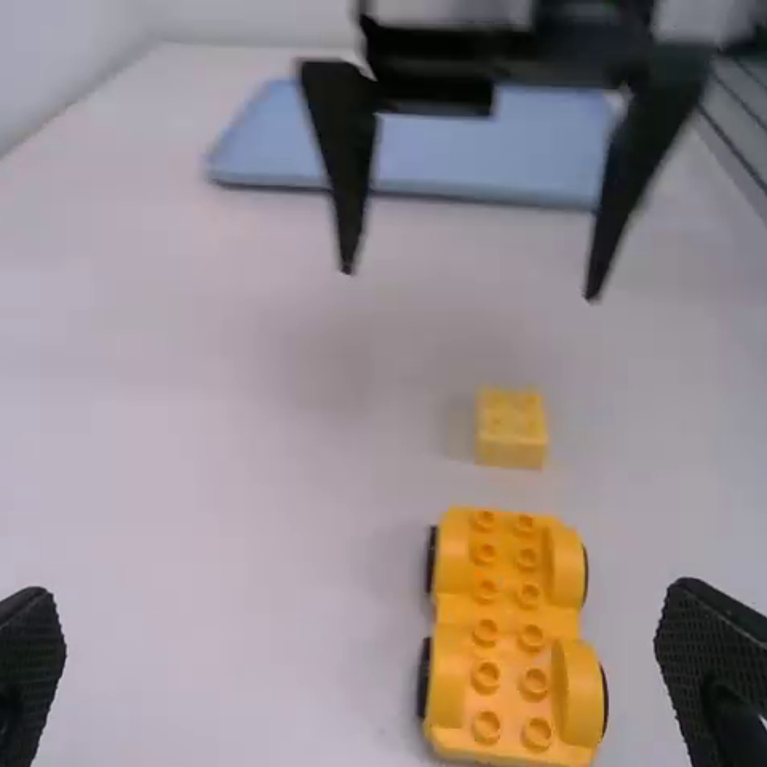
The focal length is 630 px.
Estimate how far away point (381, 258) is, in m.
0.450
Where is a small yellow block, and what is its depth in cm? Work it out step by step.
Location: (512, 416)
Opposite edges: (476, 427), (547, 430)
Apparent size = √((547 − 476)² + (430 − 427)²) = 71 px
Actual size ≈ 3.3 cm
Depth = focal length × actual size / apparent size = 630 × 3.3 / 71 = 29.3 cm
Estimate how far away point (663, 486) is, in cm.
30.0
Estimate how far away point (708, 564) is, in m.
0.269
